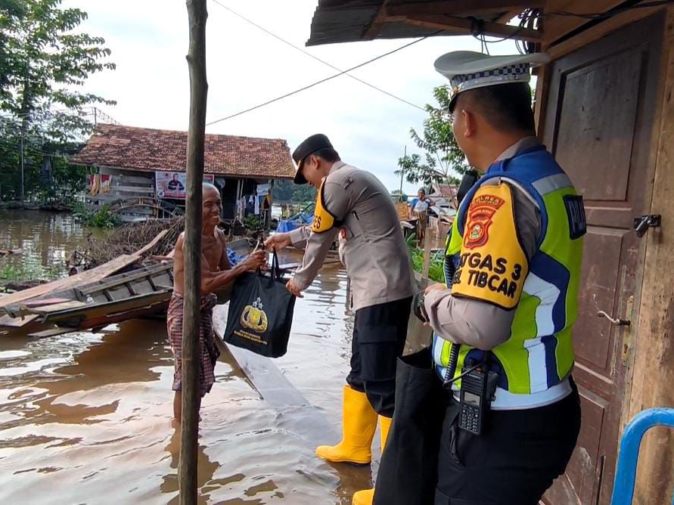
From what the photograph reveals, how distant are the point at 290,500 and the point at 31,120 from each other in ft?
123

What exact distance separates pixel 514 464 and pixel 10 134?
3821 cm

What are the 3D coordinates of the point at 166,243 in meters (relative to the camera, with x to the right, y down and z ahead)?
(-3.78, -0.21, 11.98)

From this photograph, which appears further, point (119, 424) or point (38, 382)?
point (38, 382)

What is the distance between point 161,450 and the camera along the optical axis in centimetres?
379

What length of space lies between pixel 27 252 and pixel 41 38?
2519 cm

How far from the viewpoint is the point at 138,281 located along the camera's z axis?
7865mm

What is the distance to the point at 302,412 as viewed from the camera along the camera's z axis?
4.56 m

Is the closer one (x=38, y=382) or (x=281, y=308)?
(x=281, y=308)

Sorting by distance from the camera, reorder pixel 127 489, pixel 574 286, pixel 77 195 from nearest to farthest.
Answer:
1. pixel 574 286
2. pixel 127 489
3. pixel 77 195

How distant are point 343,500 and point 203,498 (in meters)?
0.82

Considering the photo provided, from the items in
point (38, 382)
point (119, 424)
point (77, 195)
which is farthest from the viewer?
point (77, 195)

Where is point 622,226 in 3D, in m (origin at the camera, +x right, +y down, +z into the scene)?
(1.30, -0.12, 2.47)

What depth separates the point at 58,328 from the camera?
6.16 m

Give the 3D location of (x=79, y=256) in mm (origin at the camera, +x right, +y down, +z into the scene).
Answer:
(-5615, 91, 11730)

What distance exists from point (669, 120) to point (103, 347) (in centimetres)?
638

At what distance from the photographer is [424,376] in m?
1.60

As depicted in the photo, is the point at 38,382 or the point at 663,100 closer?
the point at 663,100

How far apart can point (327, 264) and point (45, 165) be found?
26263 millimetres

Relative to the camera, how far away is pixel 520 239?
1.37m

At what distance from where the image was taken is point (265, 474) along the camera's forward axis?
3500 mm

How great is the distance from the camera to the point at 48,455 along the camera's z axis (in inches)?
146

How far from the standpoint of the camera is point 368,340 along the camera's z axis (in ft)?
10.1
